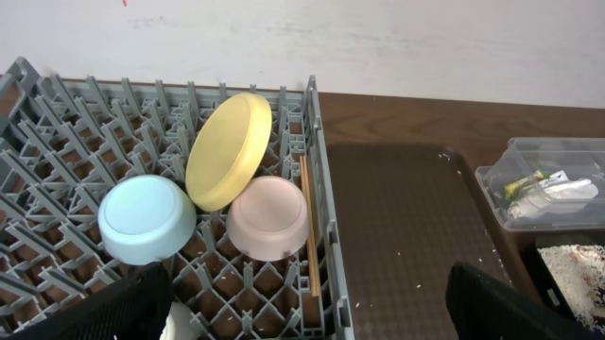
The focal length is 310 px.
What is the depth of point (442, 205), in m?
0.552
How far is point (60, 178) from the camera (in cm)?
47.4
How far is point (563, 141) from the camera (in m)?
0.559
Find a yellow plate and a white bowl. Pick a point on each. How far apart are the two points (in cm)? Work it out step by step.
Yellow plate: at (232, 141), depth ≈ 40.2 cm
White bowl: at (146, 211), depth ≈ 37.5 cm
Difference across the image ≈ 13.3 cm
Depth difference = 40.2 - 37.5 = 2.7 cm
Straight-line distance = √(difference across the image² + depth difference²) = √(13.3² + 2.7²) = 13.6 cm
